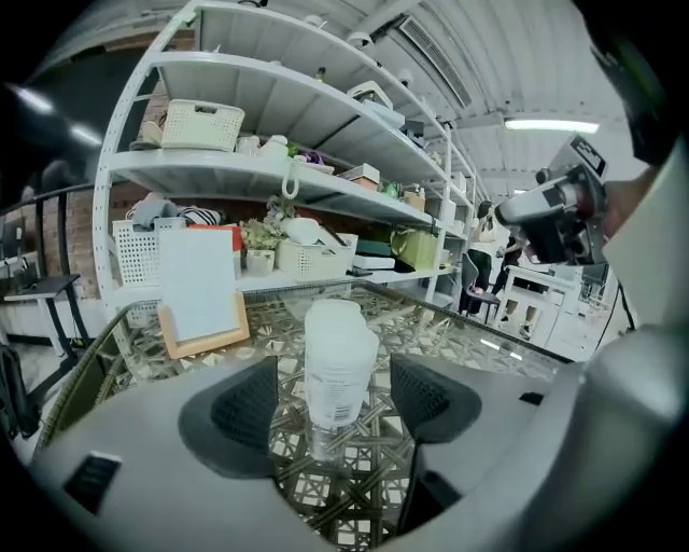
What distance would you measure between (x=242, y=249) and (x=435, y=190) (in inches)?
63.11

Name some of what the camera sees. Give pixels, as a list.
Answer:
- container (339, 368)

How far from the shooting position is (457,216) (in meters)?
1.937

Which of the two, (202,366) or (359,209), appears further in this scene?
(359,209)

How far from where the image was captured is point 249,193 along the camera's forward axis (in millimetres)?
791

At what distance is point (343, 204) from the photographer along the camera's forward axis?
962 mm

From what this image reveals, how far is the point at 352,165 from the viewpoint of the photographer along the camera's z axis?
123.4 centimetres

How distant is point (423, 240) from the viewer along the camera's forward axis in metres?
1.128

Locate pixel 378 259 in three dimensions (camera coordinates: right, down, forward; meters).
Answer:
(0.218, -0.098, 0.935)

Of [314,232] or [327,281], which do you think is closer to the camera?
[314,232]

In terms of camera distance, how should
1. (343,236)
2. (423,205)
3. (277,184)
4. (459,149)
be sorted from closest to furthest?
1. (277,184)
2. (343,236)
3. (423,205)
4. (459,149)

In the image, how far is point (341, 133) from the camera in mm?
779

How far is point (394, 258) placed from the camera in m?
1.222

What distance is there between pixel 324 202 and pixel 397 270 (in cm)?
64.3

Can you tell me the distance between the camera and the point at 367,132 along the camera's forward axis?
73.3cm

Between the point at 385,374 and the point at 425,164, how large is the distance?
4.415ft

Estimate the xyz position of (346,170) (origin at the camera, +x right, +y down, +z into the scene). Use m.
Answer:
(0.044, -0.921, 1.280)

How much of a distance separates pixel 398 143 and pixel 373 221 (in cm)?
81.2
